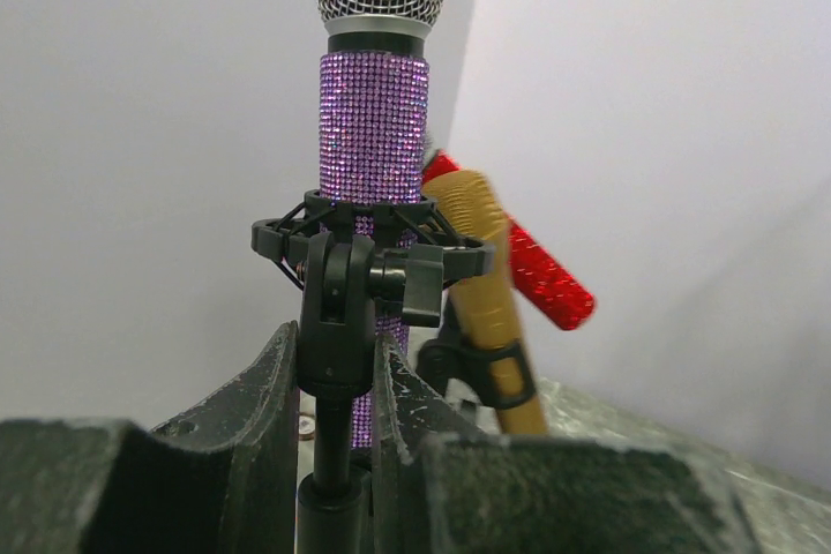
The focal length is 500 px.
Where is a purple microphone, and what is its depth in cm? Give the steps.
Position in the image: (373, 64)
Endpoints: (320, 102), (426, 102)
Apparent span = 426 - 320 = 106 px
Actual span ~ 3.8 cm
Depth = focal length * actual span / apparent span = 500 * 3.8 / 106 = 17.9 cm
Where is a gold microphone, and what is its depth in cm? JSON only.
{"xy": [481, 294], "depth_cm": 28.3}
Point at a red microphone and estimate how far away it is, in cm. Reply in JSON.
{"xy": [546, 283], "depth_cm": 39.1}
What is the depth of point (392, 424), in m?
0.079
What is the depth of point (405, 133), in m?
0.177
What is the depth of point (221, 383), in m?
0.437
